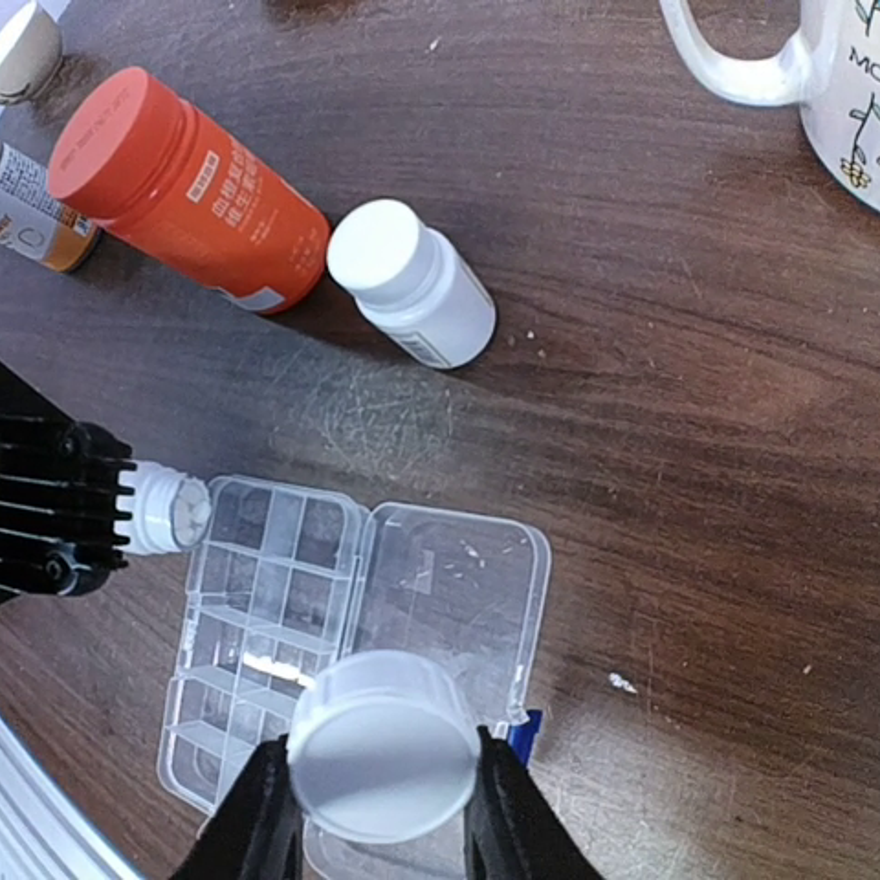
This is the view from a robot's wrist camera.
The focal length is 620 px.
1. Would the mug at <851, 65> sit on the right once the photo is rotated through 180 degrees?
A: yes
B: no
B
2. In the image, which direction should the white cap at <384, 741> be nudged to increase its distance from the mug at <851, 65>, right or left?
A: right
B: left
B
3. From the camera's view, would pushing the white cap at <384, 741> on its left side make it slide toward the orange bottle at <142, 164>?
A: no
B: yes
A
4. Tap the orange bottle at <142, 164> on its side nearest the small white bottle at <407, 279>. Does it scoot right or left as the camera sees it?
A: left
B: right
A
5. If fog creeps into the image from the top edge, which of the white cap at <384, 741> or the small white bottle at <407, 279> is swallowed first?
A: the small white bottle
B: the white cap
A
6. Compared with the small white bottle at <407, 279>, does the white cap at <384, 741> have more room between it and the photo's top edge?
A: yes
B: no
A
